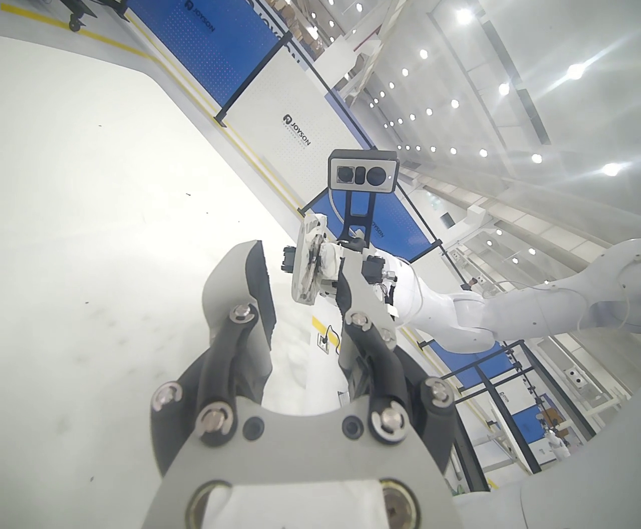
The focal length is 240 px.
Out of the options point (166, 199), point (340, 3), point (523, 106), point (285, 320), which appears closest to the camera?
point (166, 199)

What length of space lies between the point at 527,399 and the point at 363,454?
677.2 cm

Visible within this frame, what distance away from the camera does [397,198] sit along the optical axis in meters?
3.046

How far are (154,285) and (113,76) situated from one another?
16.60 inches

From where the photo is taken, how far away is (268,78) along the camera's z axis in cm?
252.9

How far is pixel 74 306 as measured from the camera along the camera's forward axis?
17.1cm

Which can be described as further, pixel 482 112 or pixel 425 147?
pixel 425 147

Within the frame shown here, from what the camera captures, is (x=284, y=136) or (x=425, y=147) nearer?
(x=284, y=136)

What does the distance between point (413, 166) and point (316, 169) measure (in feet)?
22.323

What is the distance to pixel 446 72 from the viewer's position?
5.267 meters

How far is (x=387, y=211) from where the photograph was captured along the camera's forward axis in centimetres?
315.0

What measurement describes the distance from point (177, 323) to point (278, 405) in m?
0.153

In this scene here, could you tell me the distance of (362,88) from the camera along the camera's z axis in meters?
7.396

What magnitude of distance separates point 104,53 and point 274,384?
8.641 ft

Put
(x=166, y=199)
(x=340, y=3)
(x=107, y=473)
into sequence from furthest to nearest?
(x=340, y=3) > (x=166, y=199) > (x=107, y=473)

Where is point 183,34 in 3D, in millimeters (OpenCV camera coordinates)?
(-1364, -2455, 2366)

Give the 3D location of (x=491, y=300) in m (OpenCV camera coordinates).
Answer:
(0.352, 0.071, 0.456)

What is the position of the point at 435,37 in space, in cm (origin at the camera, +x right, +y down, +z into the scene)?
(272.8, -497.4, 486.9)

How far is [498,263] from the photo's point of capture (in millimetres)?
5908

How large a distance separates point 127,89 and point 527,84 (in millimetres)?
6208

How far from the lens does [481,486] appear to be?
1.211 metres

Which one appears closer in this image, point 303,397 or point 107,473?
point 107,473

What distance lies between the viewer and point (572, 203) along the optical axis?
452.9 cm
